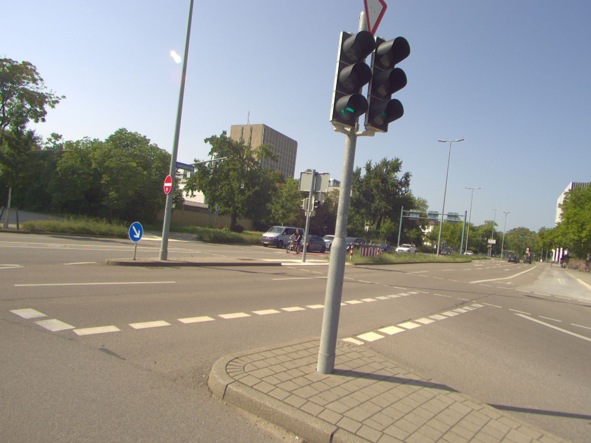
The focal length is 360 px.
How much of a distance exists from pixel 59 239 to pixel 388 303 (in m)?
17.4

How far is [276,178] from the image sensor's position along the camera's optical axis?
45.3 meters

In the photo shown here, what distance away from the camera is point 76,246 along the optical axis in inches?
623

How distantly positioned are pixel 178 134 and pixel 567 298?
50.8 feet

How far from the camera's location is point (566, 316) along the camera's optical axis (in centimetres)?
977

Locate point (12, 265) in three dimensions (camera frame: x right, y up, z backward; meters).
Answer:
(-6.69, -1.00, -8.92)

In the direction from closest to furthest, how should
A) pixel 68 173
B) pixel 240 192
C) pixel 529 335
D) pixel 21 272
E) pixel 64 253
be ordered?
pixel 529 335 → pixel 21 272 → pixel 64 253 → pixel 68 173 → pixel 240 192

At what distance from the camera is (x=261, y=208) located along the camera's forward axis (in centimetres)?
4186

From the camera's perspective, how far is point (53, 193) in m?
35.9

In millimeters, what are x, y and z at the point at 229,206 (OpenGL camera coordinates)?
(-8186, 1735, -45921)

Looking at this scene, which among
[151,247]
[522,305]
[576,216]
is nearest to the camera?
[522,305]

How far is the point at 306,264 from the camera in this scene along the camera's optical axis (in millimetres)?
17255

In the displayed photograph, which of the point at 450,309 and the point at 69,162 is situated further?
the point at 69,162

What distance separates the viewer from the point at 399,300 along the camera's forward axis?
9.21 metres

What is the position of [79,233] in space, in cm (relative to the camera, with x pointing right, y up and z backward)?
(-1310, -73, -2280)

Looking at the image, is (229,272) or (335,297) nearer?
(335,297)

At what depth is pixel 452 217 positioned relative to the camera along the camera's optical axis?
200 feet

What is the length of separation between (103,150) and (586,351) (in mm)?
30988

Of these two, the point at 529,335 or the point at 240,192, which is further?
the point at 240,192

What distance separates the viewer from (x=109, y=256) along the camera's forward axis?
42.8 ft

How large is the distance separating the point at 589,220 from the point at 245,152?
49.0m

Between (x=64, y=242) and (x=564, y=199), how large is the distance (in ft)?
216

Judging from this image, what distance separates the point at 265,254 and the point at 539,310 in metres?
15.3
